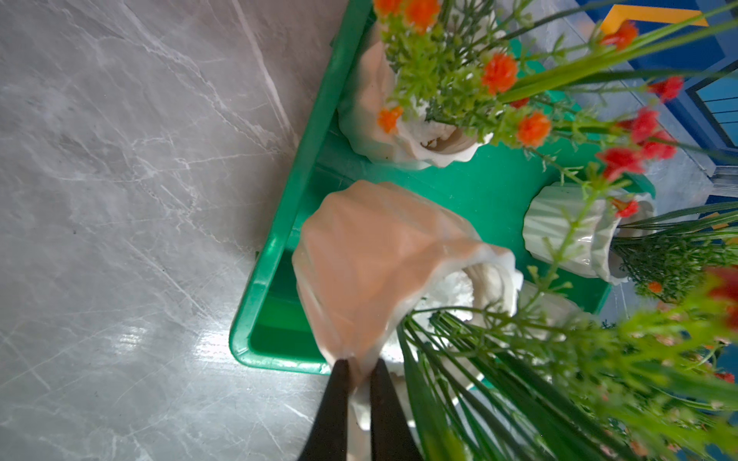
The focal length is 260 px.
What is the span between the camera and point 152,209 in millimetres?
174

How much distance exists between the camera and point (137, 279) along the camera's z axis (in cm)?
18.0

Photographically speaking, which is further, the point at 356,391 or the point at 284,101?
the point at 284,101

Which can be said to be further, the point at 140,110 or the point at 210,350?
the point at 210,350

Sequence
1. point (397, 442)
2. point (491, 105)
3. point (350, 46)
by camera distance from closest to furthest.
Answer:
point (397, 442) → point (491, 105) → point (350, 46)

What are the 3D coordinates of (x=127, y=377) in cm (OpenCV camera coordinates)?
(-17.4, 10.5, 19.2)

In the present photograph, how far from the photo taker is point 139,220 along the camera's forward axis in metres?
0.17

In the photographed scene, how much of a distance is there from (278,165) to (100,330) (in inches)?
6.41

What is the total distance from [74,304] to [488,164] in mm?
353

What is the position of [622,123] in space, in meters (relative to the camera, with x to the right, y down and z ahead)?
(0.081, -0.030, 0.080)

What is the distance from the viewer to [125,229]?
6.74 inches

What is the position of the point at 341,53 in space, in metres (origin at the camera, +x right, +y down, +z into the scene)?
(-0.011, -0.086, 0.138)

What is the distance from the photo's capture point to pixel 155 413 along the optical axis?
205mm

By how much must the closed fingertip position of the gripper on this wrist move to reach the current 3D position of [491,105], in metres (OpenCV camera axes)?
(0.041, -0.086, -0.013)

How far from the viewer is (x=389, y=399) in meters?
0.07

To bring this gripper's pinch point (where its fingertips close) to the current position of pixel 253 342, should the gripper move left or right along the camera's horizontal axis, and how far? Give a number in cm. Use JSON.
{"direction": "left", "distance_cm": 6.7}

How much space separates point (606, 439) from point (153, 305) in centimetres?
24.5

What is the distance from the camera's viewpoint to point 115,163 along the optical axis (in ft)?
0.53

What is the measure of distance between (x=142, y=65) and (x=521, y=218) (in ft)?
1.20

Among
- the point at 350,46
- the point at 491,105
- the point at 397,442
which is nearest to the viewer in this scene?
the point at 397,442

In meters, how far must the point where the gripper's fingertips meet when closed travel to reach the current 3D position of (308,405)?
0.21

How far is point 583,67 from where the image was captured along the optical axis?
79mm

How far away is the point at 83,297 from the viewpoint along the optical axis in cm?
17.1

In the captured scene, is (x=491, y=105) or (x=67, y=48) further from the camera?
(x=67, y=48)

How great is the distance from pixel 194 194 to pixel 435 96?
0.560 ft

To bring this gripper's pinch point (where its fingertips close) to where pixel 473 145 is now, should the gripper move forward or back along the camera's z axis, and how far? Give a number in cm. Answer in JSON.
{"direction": "forward", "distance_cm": 6.1}

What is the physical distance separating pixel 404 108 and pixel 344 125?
11.1cm
